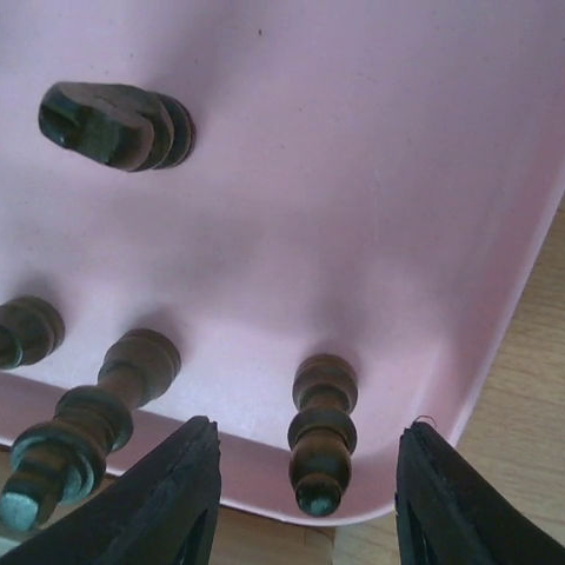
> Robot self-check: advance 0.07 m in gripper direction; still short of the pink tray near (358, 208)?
Nope.
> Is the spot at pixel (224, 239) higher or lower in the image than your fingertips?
Higher.
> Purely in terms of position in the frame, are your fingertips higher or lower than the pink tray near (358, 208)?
Lower.
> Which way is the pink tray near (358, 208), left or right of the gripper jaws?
Right.
